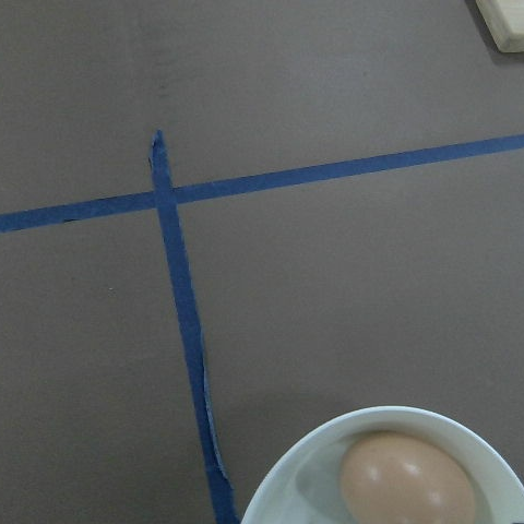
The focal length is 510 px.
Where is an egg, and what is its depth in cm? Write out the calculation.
Position in the image: (399, 479)
Edges: (340, 477), (467, 477)
Size in pixels = 467 − 340 = 127 px
True size ≈ 5.2 cm
Depth = focal length × true size ÷ size in pixels = 510 × 5.2 ÷ 127 = 20.9 cm
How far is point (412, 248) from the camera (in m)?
0.28
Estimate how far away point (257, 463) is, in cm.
22.7
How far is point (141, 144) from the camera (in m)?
0.27
